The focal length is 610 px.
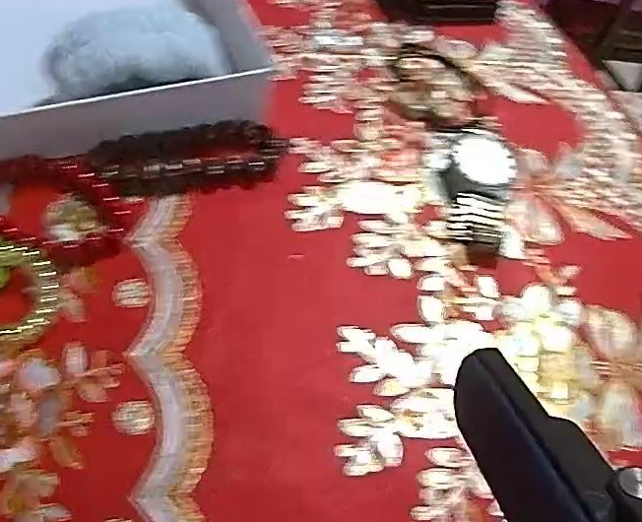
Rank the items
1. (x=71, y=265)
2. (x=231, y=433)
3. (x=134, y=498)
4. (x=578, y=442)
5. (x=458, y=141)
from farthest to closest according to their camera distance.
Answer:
(x=458, y=141)
(x=71, y=265)
(x=231, y=433)
(x=134, y=498)
(x=578, y=442)

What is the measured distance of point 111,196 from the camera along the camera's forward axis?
0.787 feet

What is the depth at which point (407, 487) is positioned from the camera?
0.19m

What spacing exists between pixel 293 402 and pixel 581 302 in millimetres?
138

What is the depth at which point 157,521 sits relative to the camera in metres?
0.17

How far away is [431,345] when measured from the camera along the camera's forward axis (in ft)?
0.75

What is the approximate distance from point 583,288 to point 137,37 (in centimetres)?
22.8

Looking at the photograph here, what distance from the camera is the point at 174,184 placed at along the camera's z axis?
0.26m

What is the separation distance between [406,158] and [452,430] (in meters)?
0.14

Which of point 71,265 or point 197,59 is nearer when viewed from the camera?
point 71,265

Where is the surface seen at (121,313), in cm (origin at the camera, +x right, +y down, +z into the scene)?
(-7.2, 2.0, 21.4)

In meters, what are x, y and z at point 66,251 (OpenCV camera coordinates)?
(-0.097, -0.002, 0.220)

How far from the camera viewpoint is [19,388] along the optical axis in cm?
18.7

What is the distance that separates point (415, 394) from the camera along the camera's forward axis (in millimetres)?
216

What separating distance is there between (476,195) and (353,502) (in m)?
0.15

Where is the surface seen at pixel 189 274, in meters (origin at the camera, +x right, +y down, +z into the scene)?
(-0.050, 0.005, 0.230)

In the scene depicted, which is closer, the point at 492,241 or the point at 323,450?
the point at 323,450

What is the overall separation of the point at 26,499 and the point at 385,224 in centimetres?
18.0

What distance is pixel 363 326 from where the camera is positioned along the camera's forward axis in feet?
0.76

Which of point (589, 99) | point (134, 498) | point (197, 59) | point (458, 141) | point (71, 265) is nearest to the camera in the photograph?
point (134, 498)

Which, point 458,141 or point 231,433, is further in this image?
point 458,141

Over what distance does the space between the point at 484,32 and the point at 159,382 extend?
32.3 centimetres

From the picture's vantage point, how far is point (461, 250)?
0.26 metres
